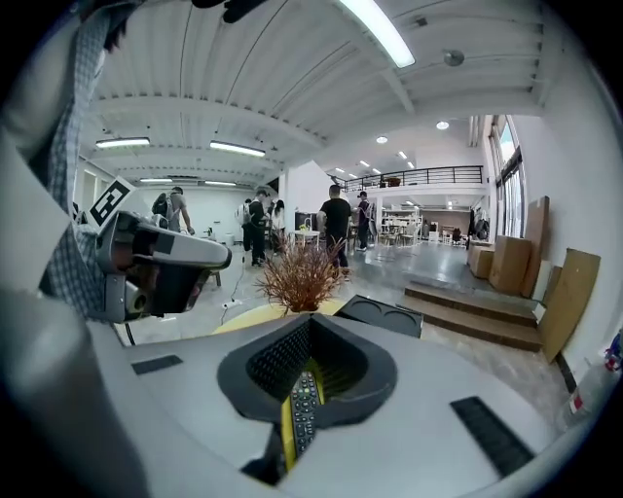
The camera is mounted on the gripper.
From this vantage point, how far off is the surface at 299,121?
Its depth is about 221.8 cm.
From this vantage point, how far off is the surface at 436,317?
Its depth is about 125.3 cm.
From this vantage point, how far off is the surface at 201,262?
Its depth is about 12.4 cm.
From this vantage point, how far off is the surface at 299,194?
Its depth is about 441.6 cm.
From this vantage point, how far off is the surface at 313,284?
Its depth is about 32.1 cm.
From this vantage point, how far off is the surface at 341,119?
Its depth is about 210.8 cm.
